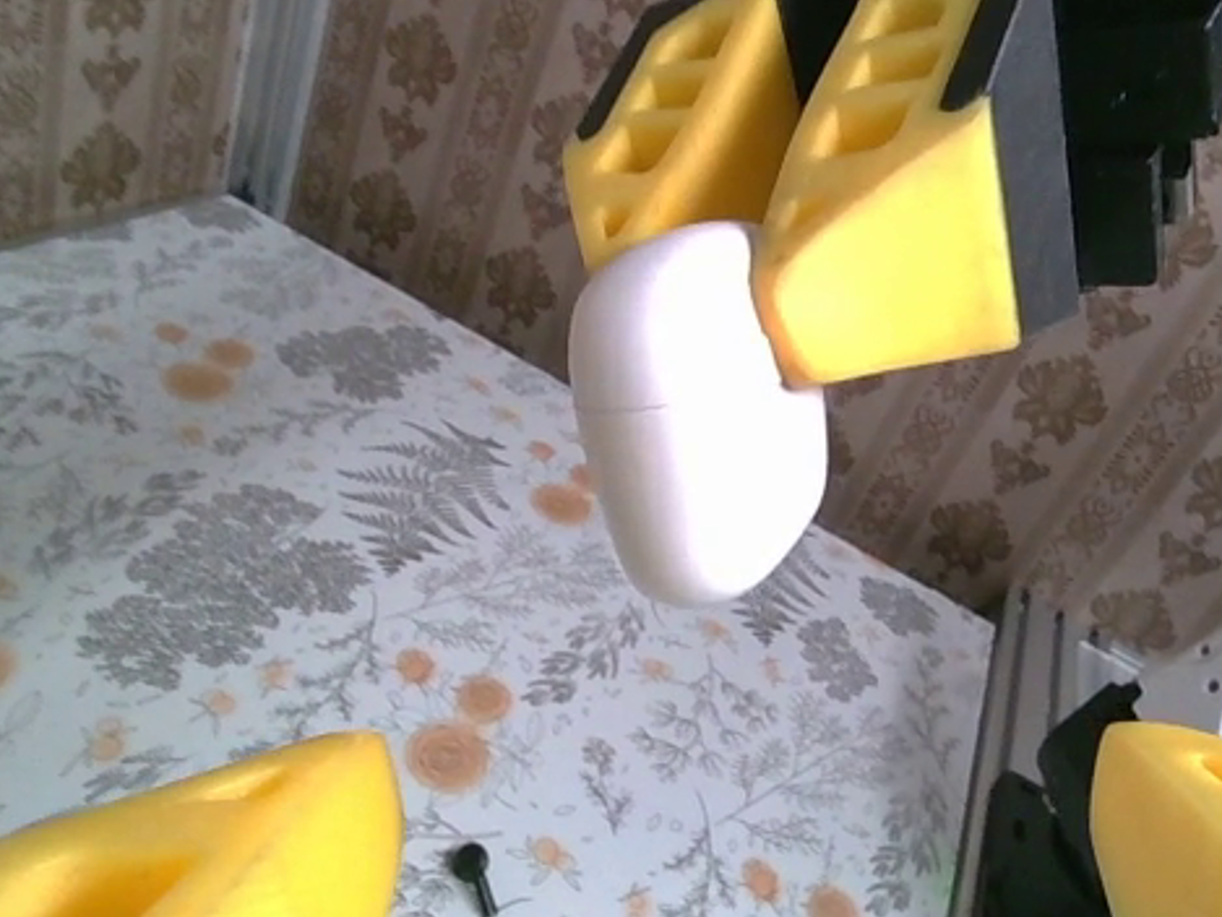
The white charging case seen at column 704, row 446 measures 1.0 in across.
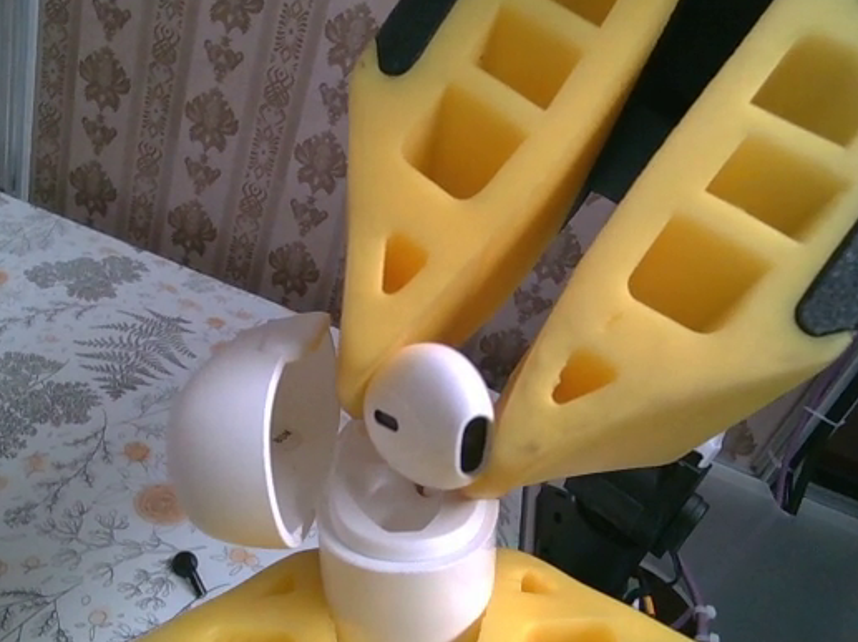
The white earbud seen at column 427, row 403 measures 0.5 in across.
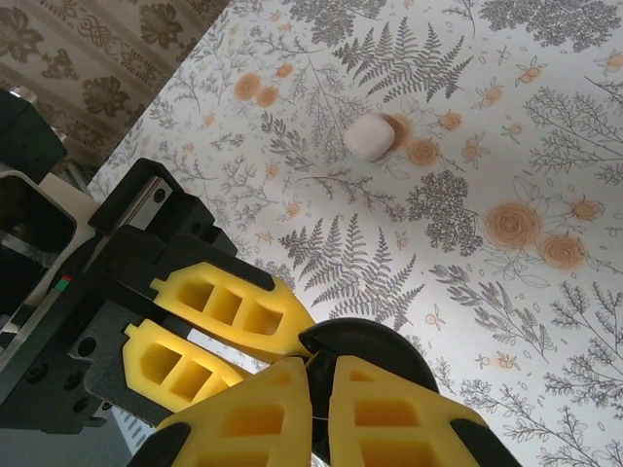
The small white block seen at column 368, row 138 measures 1.7 in across.
